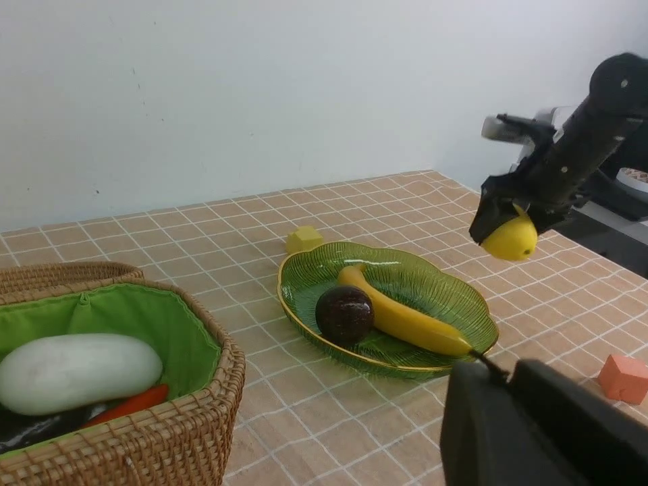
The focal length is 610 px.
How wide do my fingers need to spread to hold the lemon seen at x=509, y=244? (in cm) Maybe 5.5 cm.
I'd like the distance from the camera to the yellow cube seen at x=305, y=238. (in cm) 80.9 cm or so.
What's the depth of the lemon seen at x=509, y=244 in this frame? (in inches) About 27.3 in.
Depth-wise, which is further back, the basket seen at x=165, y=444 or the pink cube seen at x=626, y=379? That's the pink cube.
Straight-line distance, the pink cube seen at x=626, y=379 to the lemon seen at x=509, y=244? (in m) 0.185 m
